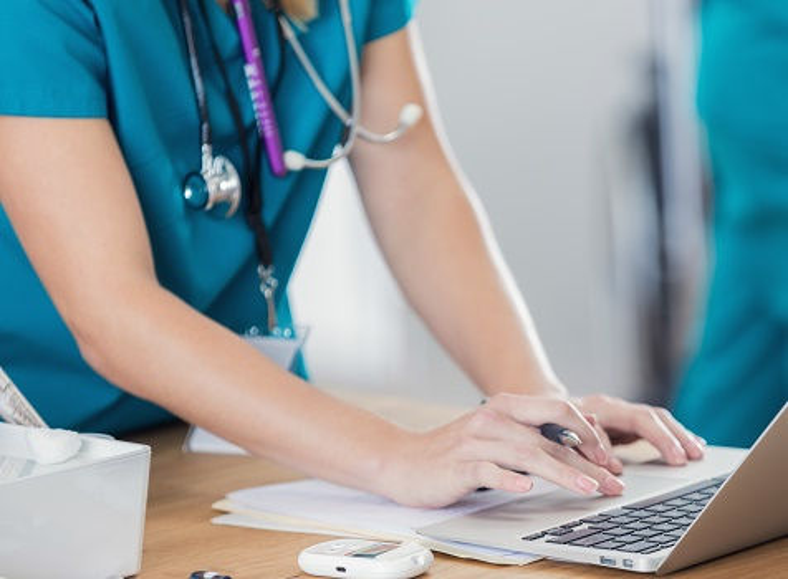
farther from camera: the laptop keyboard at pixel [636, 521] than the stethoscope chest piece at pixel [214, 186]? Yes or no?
no

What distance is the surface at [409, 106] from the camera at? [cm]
227.7 centimetres

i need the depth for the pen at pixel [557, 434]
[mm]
1830 millimetres

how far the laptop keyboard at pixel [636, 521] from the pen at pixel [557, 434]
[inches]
4.4 inches

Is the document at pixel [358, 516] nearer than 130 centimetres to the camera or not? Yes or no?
no

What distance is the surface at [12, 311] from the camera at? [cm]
211.7 centimetres

